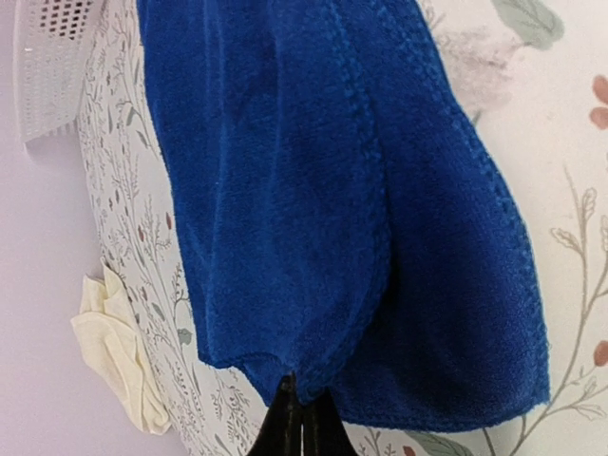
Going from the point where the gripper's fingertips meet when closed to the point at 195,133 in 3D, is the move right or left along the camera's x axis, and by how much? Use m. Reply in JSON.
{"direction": "left", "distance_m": 0.049}

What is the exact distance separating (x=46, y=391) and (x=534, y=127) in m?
0.565

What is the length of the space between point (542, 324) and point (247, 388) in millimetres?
175

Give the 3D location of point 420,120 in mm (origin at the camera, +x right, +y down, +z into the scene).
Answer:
(30, -26, 76)

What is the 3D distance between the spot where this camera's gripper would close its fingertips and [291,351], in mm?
28

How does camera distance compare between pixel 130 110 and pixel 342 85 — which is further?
pixel 130 110

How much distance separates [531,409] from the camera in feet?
0.231

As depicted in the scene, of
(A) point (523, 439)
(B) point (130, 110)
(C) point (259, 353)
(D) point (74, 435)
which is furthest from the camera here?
(D) point (74, 435)

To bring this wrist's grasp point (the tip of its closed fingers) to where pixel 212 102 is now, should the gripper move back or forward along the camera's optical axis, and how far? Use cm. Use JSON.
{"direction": "forward", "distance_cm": 3.2}

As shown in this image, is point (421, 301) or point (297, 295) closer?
point (421, 301)

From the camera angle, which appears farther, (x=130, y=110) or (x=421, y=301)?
(x=130, y=110)

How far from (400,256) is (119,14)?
0.331 metres

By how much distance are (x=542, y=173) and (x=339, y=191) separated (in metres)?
0.055

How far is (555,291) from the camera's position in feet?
0.213

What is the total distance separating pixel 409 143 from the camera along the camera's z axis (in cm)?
7.9

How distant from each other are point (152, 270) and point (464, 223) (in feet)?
0.854

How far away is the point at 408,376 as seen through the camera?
94 millimetres

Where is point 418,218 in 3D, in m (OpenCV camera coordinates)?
(0.031, -0.001, 0.082)

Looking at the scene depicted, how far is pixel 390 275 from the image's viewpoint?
9.1 centimetres

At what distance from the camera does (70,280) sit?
1.325ft

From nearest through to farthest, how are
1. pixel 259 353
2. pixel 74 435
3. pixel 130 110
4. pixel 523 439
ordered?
pixel 523 439, pixel 259 353, pixel 130 110, pixel 74 435

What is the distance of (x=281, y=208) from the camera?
10.2 centimetres

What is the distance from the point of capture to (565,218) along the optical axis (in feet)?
0.199

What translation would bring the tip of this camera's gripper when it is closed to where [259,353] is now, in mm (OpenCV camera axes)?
(-19, 7, 44)

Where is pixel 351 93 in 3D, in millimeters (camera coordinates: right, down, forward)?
(13, -35, 82)

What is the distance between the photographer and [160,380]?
0.364 meters

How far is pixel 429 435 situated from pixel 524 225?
0.087 metres
